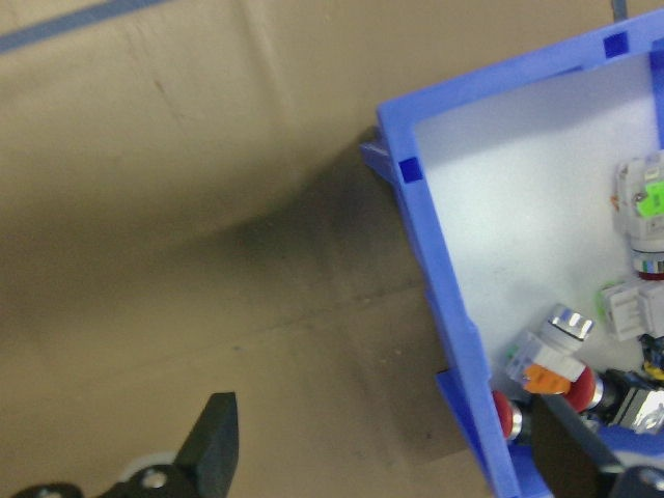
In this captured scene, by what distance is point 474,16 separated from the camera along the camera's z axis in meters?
0.303

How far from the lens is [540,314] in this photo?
0.349m

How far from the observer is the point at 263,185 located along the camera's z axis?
318mm

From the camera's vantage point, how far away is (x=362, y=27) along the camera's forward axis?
0.301 metres

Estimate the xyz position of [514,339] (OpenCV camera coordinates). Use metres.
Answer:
(0.130, 0.066, 0.352)

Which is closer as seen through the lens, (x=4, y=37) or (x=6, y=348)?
(x=4, y=37)

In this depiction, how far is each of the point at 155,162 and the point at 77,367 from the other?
6.27 inches

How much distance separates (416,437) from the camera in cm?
36.6

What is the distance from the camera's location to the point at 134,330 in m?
0.337

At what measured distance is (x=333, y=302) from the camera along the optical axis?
0.339m

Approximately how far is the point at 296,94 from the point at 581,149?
19.5 cm

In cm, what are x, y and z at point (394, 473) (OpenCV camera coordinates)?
(4.5, 17.4, 37.3)

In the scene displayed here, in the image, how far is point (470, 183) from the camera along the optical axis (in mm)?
327

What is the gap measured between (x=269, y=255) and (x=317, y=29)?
14.9cm

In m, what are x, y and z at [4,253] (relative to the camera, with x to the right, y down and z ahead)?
(-0.223, 0.003, 0.322)

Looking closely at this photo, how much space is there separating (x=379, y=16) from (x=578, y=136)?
0.155m

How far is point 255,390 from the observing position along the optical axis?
1.154ft

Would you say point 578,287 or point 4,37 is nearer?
point 4,37

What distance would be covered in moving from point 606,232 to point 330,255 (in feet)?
0.642

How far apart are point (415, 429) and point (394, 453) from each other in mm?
26
